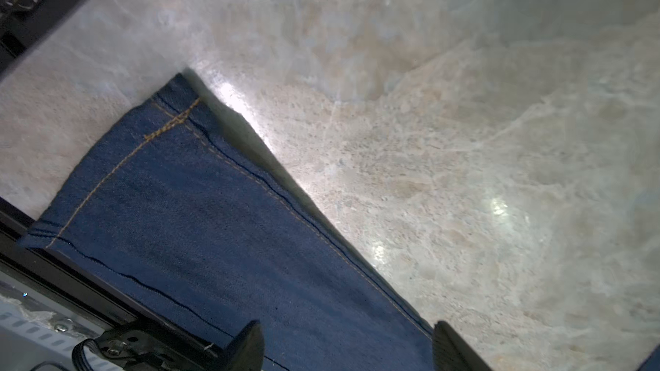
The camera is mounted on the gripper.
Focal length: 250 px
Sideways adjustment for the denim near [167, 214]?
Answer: 11.4 centimeters to the left
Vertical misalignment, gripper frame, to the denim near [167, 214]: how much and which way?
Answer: 0.4 centimeters up
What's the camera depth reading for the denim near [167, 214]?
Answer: 15.7 centimeters
